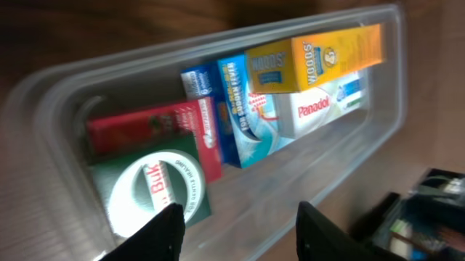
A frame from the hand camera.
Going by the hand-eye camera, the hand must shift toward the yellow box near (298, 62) up.
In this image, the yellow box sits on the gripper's right.
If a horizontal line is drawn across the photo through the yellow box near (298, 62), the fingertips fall below it.
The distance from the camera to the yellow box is 0.173 m.
